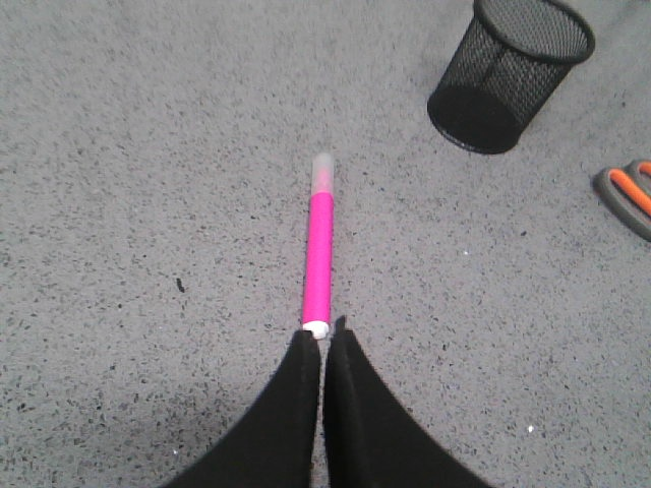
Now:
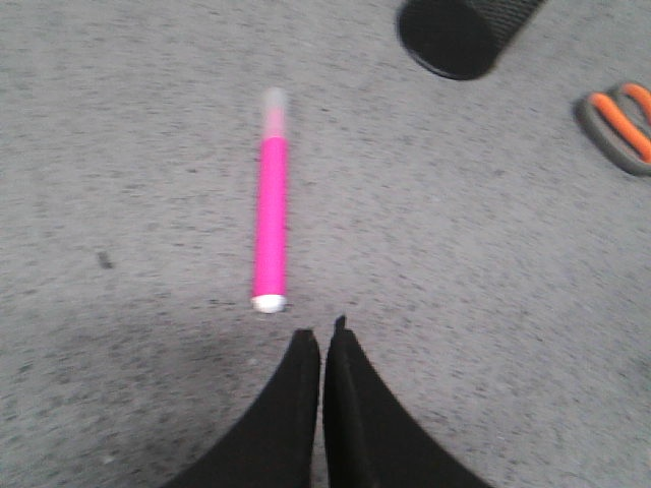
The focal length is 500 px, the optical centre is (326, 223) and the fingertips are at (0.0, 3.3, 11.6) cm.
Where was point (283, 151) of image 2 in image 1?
[329, 204]
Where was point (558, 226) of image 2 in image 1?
[582, 284]
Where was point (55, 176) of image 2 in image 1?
[143, 216]
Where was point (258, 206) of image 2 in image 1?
[307, 249]
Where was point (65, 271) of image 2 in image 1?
[148, 292]
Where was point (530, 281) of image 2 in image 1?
[556, 332]
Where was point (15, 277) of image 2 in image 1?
[108, 293]
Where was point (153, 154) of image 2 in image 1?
[222, 202]
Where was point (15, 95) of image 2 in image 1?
[115, 151]
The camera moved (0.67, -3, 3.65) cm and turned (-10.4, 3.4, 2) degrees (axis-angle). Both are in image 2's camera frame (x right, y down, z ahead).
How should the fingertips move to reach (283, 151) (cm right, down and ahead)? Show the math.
Match in image 1: (329, 204)
Lens distortion: small
With the camera's turn undone = (329, 204) rotated by (10.4, -3.4, -2) degrees = (297, 112)
Shift in y = 112 − 151 = -39 px
Pixels from centre = 112 − 223 = -111 px
Depth = (focal length × move down − pixels from centre × move ahead) / shift = (500 × (-3) − (-111) × 3.65) / (-39) = (-1500 − (-405.15)) / (-39) = -1094.85 / (-39) = 28.1 cm
Right of the camera = (x − centre x) × depth / focal length = (283 − 326) × 28.1 / 500 = -2.4 cm
Down from the camera = (y − centre y) × depth / focal length = (151 − 223) × 28.1 / 500 = -4.0 cm
From the fingertips = (right, down, depth) − fingertips = (-2.4, -4.0, 28.1) − (0.0, 3.3, 11.6) = (-2.4, -7.3, 16.5) cm
Is that point where the fingertips would close? no
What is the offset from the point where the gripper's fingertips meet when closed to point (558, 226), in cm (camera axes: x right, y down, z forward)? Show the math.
Match in image 1: (582, 284)
Lens distortion: small
With the camera's turn undone = (582, 284) rotated by (10.4, -3.4, -2) degrees = (545, 184)
Shift in y = 184 − 226 = -42 px
Pixels from centre = 184 − 223 = -39 px
Depth = (focal length × move down − pixels from centre × move ahead) / shift = (500 × (-3) − (-39) × 3.65) / (-42) = (-1500 − (-142.35)) / (-42) = -1357.65 / (-42) = 32.3 cm
Right of the camera = (x − centre x) × depth / focal length = (558 − 326) × 32.3 / 500 = 15.0 cm
Down from the camera = (y − centre y) × depth / focal length = (226 − 223) × 32.3 / 500 = 0.2 cm
From the fingertips = (right, down, depth) − fingertips = (15.0, 0.2, 32.3) − (0.0, 3.3, 11.6) = (15.0, -3.1, 20.7) cm
Is that point where the fingertips would close? no
